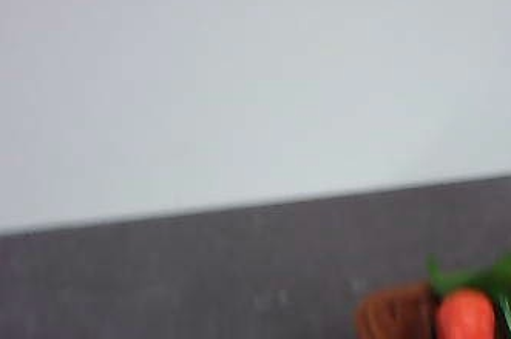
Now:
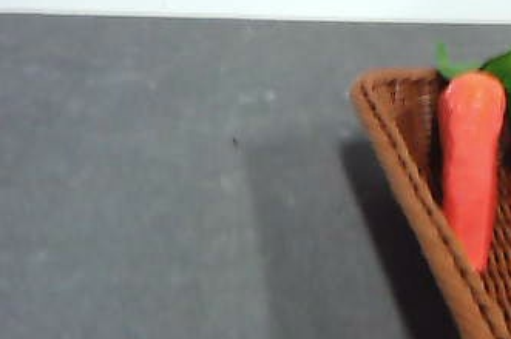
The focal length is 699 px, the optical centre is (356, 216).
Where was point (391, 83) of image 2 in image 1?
[390, 305]
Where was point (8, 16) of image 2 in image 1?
[40, 232]
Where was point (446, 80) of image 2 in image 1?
[439, 299]
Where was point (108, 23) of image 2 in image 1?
[131, 229]
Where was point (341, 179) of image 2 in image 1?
out of view
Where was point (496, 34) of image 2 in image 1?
[485, 191]
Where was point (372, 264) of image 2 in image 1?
out of view
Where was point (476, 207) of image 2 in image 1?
out of view
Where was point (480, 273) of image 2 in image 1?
out of view
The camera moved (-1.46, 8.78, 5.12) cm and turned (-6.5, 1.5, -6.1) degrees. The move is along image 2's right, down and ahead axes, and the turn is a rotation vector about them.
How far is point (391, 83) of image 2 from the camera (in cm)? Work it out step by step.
Match in image 1: (390, 305)
Lens distortion: small
With the camera's turn undone = (390, 305) rotated by (6.5, -1.5, 6.1) degrees = (366, 227)
Parallax in y = 227 - 83 = 144 px
Pixels from centre = 227 - 216 = 11 px
Depth = (focal length * move down - pixels from centre * move ahead) / parallax = (699 * 8.78 - 11 * 5.12) / 144 = (6137.22 - 56.32) / 144 = 6080.9 / 144 = 42.2 cm
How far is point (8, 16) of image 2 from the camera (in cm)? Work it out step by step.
Match in image 1: (40, 232)
Lens distortion: small
With the camera's turn undone = (40, 232) rotated by (6.5, -1.5, 6.1) degrees = (20, 117)
Parallax in y = 117 - 16 = 101 px
Pixels from centre = 117 - 216 = -99 px
Depth = (focal length * move down - pixels from centre * move ahead) / parallax = (699 * 8.78 - (-99) * 5.12) / 101 = (6137.22 - (-506.88)) / 101 = 6644.1 / 101 = 65.8 cm
